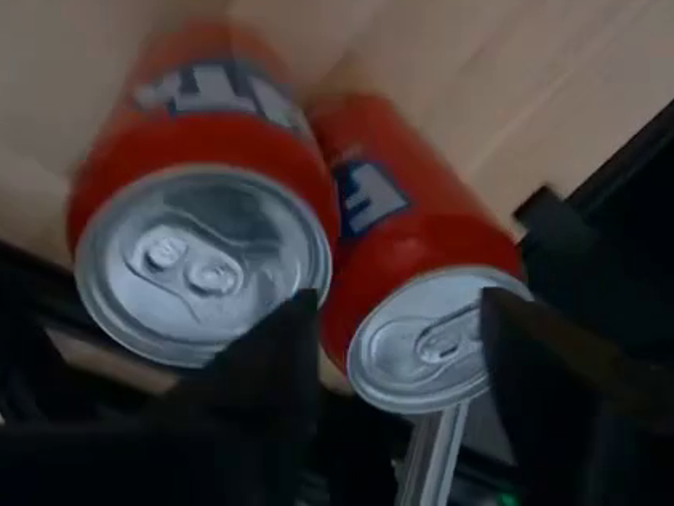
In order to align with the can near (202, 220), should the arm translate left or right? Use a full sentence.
To reach the can near (202, 220), the hand has to go left.

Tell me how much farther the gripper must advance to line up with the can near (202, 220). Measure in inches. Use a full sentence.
Moving straight along its axis, the tool tip reaches the level of the can near (202, 220) after 0.3 inches.

